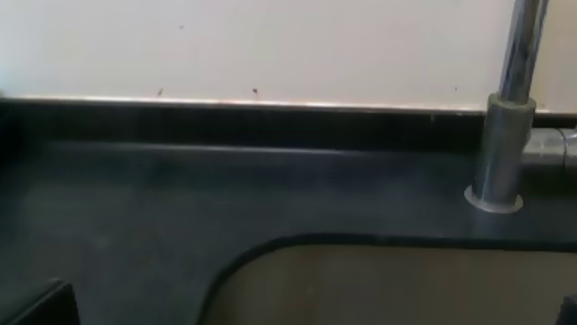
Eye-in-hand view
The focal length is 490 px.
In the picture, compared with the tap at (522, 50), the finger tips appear lower.
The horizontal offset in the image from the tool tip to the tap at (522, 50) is 6 inches right.
